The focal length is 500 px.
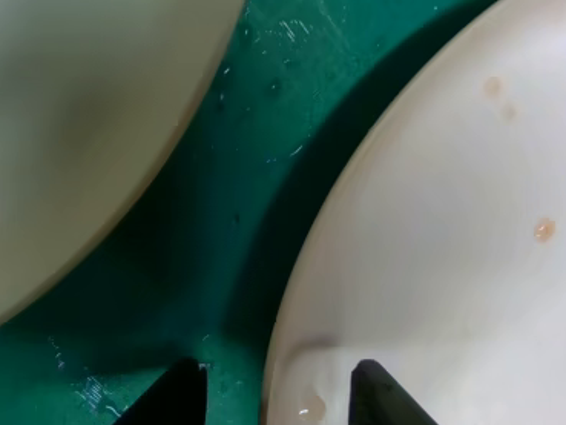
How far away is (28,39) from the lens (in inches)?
3.22

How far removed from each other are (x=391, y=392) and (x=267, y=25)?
70mm

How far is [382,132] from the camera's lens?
0.102 meters

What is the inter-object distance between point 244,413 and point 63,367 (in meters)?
0.041

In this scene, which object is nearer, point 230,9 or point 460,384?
point 230,9

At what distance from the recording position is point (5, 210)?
0.087 m

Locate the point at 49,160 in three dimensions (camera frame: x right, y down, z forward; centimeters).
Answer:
(-4.1, -0.9, 8.7)

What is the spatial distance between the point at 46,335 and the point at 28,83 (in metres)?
0.050

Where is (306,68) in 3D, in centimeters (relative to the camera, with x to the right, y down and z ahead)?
(0.5, -2.9, 9.9)

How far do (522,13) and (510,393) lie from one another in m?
0.087

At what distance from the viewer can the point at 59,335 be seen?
3.99 inches

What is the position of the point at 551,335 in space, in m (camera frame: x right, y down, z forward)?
(0.065, 0.030, 0.121)

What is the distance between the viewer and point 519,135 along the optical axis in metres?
0.107

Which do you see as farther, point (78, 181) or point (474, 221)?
point (474, 221)

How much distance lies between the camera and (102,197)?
0.294 feet

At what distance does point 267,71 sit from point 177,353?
6.2 cm

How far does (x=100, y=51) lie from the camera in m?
0.084

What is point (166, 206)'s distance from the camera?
0.100 m

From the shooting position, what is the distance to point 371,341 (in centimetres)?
11.0

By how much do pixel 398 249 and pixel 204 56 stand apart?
56 mm
